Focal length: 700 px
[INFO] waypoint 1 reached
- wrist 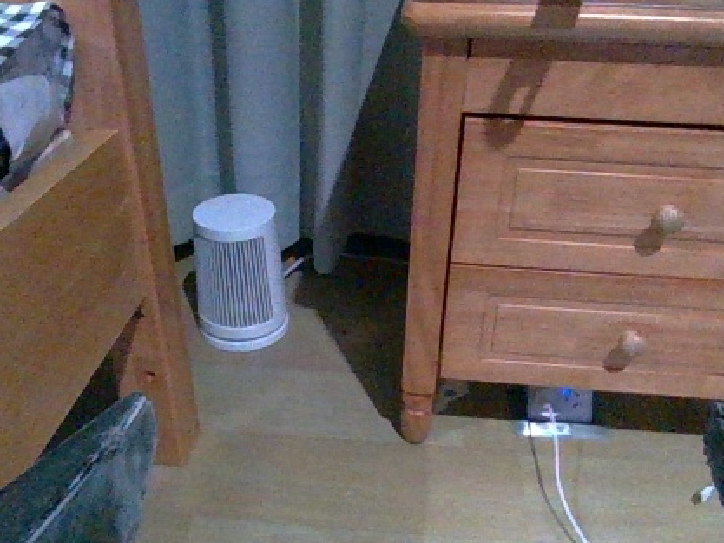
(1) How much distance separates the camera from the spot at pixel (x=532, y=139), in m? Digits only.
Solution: 0.614
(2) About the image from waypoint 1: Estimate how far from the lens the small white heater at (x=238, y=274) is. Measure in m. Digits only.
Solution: 0.894
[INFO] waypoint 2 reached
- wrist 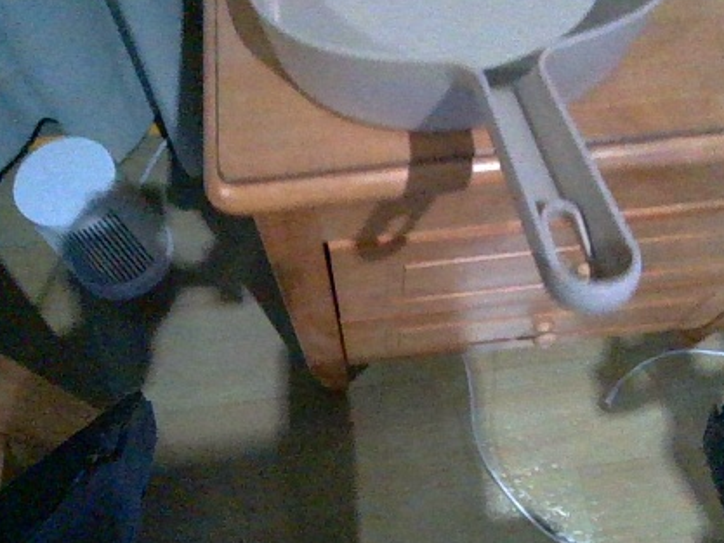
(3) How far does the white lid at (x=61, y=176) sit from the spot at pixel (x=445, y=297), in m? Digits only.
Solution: 0.455
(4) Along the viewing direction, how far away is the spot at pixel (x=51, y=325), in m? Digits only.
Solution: 0.849
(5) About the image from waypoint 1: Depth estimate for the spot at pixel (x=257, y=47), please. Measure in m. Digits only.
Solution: 0.912
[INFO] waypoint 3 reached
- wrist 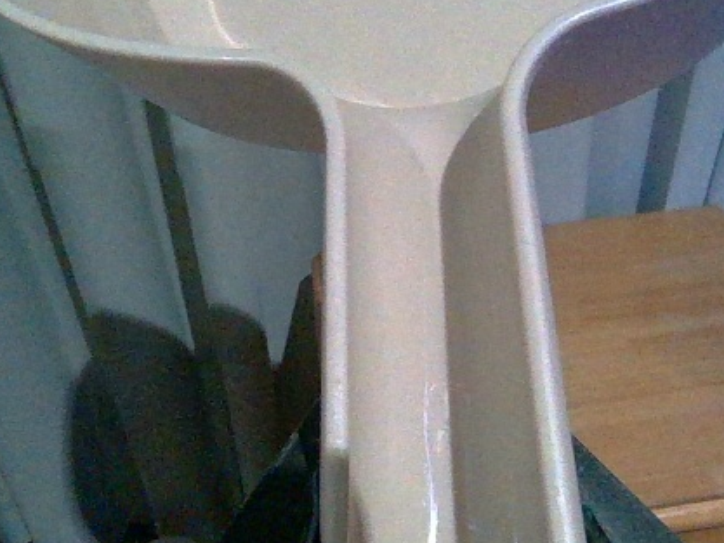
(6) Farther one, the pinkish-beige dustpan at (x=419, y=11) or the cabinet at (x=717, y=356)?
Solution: cabinet
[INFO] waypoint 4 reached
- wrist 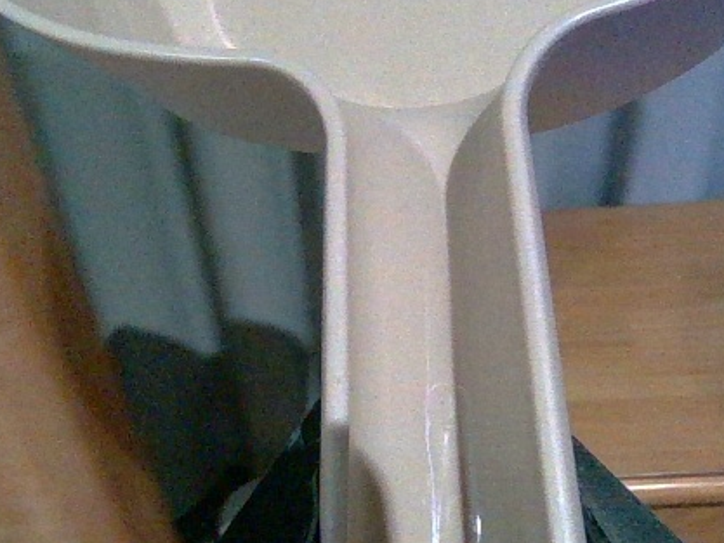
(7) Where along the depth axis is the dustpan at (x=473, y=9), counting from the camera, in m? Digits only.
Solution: 0.180
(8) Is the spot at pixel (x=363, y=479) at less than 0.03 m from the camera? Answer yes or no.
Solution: No
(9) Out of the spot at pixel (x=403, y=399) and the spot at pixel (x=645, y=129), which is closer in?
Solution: spot at pixel (x=403, y=399)
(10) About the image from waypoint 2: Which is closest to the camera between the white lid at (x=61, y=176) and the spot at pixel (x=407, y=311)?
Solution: spot at pixel (x=407, y=311)
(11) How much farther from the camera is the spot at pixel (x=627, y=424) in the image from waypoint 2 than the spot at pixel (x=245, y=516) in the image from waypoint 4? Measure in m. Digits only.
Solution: 0.705
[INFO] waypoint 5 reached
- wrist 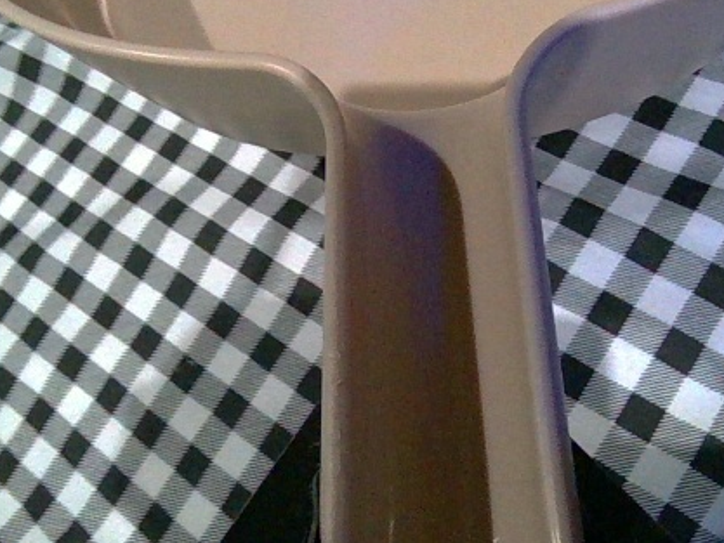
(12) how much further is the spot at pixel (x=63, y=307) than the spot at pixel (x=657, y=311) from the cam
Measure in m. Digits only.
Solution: 0.059
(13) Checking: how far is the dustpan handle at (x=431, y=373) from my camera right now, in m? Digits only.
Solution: 0.095
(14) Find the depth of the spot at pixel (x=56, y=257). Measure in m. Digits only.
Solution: 0.257
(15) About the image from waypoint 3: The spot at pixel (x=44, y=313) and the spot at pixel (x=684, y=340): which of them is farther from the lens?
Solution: spot at pixel (x=44, y=313)
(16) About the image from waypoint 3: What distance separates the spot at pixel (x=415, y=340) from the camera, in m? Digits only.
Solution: 0.098
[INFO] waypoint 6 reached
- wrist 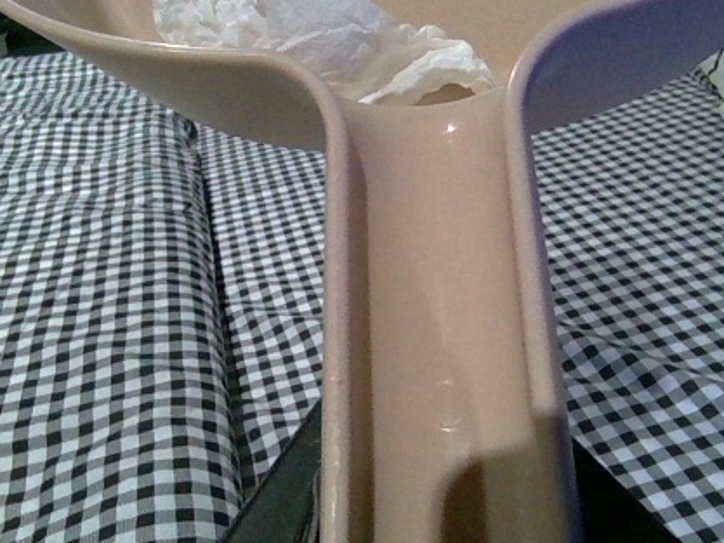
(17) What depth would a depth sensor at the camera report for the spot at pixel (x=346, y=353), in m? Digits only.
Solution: 0.081
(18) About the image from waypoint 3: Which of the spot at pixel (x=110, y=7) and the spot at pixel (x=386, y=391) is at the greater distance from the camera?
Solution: spot at pixel (x=110, y=7)
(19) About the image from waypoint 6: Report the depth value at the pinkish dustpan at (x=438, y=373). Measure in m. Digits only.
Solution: 0.088
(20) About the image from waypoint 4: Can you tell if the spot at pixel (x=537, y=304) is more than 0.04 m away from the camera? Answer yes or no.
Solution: Yes
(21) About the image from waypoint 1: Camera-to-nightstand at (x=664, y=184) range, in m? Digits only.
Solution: 0.620
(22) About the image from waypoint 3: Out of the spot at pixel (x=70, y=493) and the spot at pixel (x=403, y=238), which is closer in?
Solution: spot at pixel (x=403, y=238)
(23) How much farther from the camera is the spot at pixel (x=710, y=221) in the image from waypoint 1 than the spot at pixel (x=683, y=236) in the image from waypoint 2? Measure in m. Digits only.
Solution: 0.157
